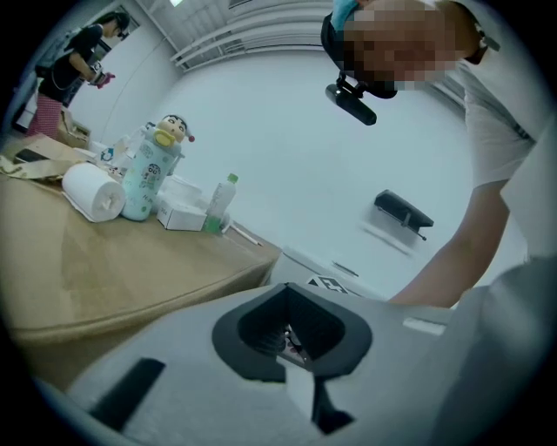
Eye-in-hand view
Which is the closer of the two, the spot at pixel x=374, y=223 or the spot at pixel x=170, y=260? Tell me briefly.
The spot at pixel x=170, y=260 is closer.

Which is the closer of the two, the spot at pixel x=354, y=274 or the spot at pixel x=219, y=269? Tell me briefly.
The spot at pixel x=219, y=269 is closer.

Which is the closer of the two, the spot at pixel x=359, y=219 or the spot at pixel x=319, y=273? Tell me briefly.
The spot at pixel x=319, y=273 is closer.

